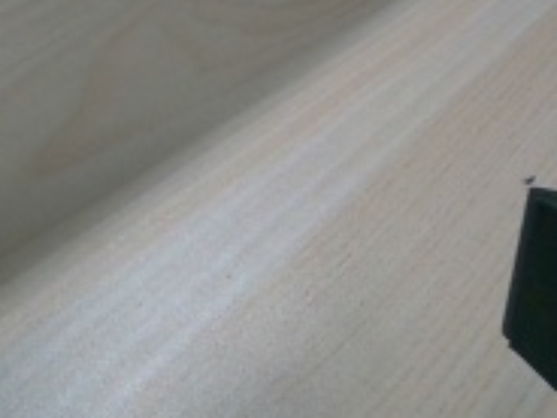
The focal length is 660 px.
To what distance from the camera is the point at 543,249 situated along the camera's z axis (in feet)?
0.296

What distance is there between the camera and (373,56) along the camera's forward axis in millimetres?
222

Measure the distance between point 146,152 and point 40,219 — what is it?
0.035 meters

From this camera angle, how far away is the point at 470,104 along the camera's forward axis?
0.216 m

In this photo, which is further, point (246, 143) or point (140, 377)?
point (246, 143)

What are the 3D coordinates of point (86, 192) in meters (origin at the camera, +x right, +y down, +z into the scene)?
(-0.048, -0.004, 0.158)

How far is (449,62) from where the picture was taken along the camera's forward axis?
22.9 cm

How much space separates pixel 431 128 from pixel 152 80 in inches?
3.26

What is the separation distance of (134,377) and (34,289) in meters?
0.029

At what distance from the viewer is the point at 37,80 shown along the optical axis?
0.180m

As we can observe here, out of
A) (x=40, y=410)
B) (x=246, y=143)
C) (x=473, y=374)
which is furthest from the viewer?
(x=246, y=143)

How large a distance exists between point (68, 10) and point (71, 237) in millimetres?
92

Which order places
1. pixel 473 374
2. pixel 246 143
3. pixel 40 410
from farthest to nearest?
1. pixel 246 143
2. pixel 473 374
3. pixel 40 410

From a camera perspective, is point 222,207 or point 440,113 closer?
point 222,207

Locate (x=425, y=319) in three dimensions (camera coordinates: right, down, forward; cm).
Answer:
(3.2, 2.5, 16.0)

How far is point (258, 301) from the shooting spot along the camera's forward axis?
5.98 inches

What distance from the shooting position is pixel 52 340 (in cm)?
13.3

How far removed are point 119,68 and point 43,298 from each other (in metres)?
0.082

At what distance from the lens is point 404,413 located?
144 millimetres

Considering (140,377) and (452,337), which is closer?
(140,377)

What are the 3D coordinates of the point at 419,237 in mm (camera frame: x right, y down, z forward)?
(34, 7, 176)

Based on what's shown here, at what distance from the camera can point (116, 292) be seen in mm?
144

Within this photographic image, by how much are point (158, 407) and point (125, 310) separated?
22 mm
